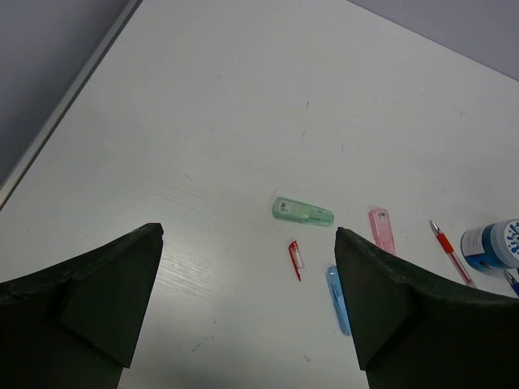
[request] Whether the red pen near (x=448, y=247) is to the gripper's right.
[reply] yes
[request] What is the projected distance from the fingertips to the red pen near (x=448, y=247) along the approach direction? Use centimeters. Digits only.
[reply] 15.7
